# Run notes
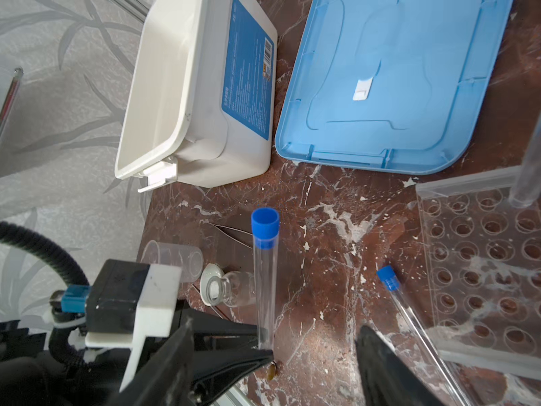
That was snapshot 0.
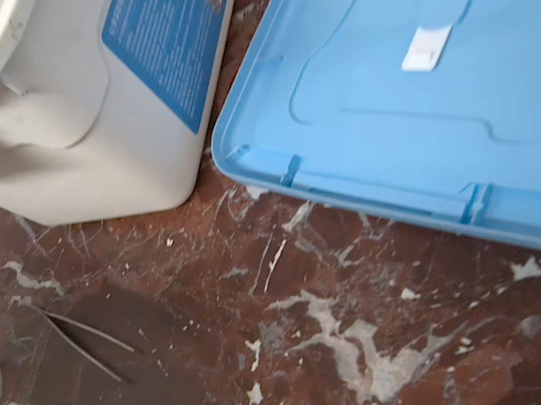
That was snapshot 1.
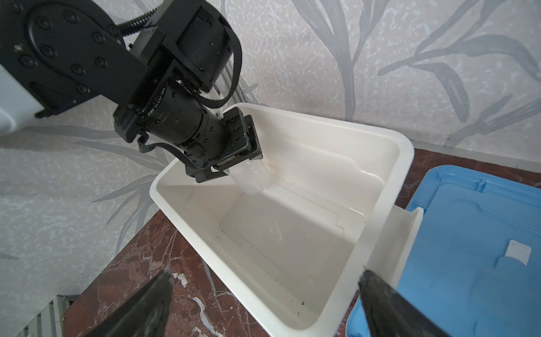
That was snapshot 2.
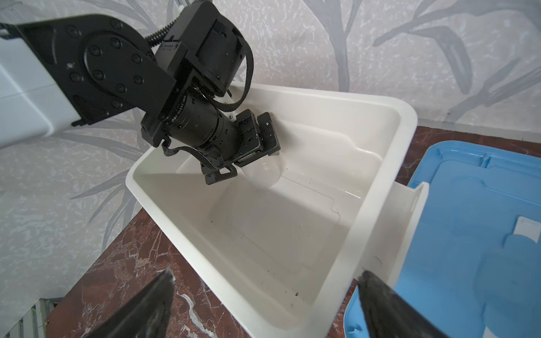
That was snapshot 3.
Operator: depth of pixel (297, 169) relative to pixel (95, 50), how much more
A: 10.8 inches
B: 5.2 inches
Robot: A: 10.8 inches
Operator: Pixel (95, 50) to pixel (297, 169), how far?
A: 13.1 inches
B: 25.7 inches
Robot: A: 13.1 inches
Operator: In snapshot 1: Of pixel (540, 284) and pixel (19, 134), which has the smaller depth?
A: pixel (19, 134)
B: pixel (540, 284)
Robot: B: pixel (540, 284)
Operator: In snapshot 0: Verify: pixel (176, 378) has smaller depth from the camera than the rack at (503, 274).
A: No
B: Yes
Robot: B: Yes
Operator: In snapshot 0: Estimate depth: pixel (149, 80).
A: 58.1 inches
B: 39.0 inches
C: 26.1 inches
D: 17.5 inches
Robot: D: 17.5 inches
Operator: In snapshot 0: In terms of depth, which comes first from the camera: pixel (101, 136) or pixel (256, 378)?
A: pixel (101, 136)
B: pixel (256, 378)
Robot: B: pixel (256, 378)
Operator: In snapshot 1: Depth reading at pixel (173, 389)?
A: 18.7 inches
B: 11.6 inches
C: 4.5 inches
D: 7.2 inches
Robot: B: 11.6 inches
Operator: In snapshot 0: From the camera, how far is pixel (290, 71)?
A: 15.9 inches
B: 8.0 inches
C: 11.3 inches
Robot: A: 15.9 inches
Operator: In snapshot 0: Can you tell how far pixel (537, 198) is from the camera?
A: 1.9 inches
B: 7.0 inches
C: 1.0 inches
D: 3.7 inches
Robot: B: 7.0 inches
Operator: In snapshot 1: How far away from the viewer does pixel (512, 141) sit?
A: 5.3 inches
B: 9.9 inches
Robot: B: 9.9 inches
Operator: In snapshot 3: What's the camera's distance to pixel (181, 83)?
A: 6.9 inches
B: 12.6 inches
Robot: A: 6.9 inches
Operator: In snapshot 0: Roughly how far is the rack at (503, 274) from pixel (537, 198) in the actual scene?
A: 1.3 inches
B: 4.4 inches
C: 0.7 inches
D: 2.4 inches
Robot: D: 2.4 inches
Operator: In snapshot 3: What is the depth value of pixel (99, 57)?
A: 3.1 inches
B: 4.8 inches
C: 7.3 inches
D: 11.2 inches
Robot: B: 4.8 inches
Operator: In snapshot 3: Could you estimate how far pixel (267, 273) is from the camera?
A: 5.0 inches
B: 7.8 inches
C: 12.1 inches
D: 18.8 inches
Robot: C: 12.1 inches
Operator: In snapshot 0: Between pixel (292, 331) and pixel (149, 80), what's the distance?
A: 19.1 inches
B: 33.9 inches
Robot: A: 19.1 inches
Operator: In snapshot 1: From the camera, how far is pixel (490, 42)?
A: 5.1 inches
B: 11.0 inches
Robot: B: 11.0 inches
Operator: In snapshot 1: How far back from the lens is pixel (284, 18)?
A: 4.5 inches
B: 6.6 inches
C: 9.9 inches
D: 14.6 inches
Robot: D: 14.6 inches
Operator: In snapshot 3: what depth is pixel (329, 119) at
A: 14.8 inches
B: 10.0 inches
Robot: B: 10.0 inches
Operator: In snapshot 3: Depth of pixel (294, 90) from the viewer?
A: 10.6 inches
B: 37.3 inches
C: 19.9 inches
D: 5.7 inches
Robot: A: 10.6 inches
